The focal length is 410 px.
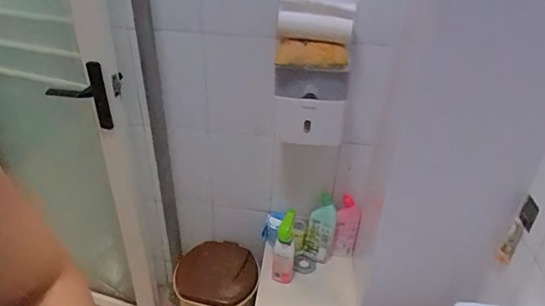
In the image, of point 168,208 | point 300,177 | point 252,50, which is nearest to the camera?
point 252,50

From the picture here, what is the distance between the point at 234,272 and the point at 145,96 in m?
0.634

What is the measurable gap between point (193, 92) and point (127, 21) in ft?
0.817

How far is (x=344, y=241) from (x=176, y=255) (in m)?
0.575

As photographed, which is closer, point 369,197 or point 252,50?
point 252,50

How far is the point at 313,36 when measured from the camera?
948 millimetres

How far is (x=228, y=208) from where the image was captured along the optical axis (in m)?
1.346

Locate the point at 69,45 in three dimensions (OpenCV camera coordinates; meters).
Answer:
(-0.460, -0.243, 0.936)

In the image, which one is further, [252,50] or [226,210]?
[226,210]

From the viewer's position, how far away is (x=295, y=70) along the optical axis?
0.987 metres

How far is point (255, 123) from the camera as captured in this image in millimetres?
1150

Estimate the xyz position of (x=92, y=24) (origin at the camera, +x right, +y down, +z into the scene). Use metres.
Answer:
(-0.404, -0.288, 0.929)

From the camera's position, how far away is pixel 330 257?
1315mm

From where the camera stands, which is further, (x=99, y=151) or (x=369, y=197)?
(x=369, y=197)

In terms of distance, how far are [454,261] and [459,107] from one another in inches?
20.40

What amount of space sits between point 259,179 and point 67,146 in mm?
539

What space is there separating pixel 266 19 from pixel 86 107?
0.486m

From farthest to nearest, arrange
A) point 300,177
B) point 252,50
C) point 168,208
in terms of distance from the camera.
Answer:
point 168,208 > point 300,177 > point 252,50

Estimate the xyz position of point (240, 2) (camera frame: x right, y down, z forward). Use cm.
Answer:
(-8.1, -38.8, 106.8)

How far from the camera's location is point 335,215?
4.153 ft

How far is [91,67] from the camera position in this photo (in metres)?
0.959

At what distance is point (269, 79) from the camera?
3.419 ft

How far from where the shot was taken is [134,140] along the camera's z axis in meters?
1.209
